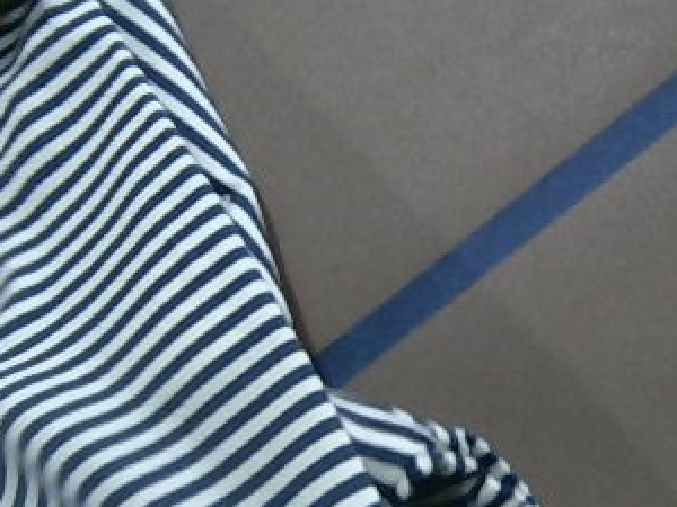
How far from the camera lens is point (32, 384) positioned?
243mm

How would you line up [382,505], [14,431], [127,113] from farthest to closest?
[127,113], [14,431], [382,505]

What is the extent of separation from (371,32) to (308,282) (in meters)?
0.06

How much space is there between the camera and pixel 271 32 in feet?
0.88

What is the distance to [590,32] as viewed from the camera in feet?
0.77

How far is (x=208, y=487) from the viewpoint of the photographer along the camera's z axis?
0.689ft

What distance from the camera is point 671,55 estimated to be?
22.4cm

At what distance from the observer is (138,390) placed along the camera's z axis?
231 mm

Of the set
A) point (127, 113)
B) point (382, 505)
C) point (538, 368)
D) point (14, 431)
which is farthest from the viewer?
point (127, 113)

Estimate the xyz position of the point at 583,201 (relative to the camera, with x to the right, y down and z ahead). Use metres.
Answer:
(0.052, -0.011, 0.220)

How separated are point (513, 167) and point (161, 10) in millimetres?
103

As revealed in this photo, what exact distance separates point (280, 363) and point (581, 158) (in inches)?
3.07

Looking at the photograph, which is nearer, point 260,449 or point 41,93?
point 260,449

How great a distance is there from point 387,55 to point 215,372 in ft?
0.28

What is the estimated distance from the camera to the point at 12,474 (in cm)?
23.6

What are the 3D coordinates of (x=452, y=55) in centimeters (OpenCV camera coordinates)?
(2.7, -4.6, 24.5)

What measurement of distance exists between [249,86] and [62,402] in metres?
0.09

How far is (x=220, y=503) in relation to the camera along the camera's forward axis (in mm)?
207

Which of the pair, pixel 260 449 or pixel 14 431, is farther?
pixel 14 431

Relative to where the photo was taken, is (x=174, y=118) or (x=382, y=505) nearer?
(x=382, y=505)

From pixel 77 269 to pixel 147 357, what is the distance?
0.03 meters

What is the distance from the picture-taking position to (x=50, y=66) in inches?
10.68

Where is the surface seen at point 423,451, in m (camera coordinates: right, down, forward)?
(0.017, 0.039, 0.204)
